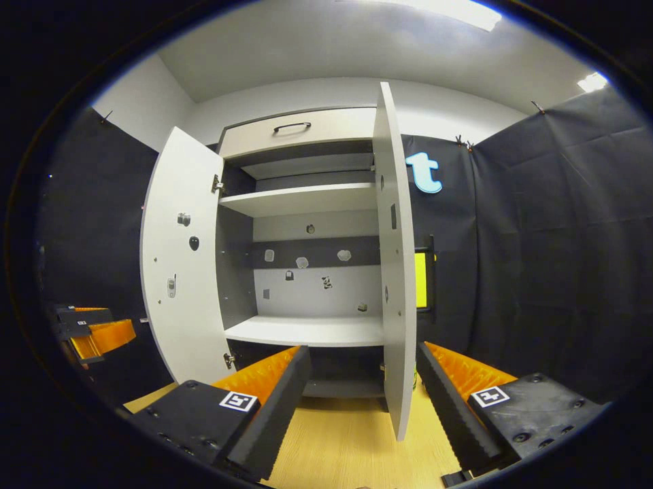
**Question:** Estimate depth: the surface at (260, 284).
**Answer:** 84.7 centimeters

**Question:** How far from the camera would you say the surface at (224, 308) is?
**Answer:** 61.8 centimeters

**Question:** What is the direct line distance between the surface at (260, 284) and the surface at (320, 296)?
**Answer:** 24.8 centimeters

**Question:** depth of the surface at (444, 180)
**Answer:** 91.1 centimeters

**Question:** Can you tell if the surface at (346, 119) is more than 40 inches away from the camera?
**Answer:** No

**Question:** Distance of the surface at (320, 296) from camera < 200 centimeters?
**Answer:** Yes

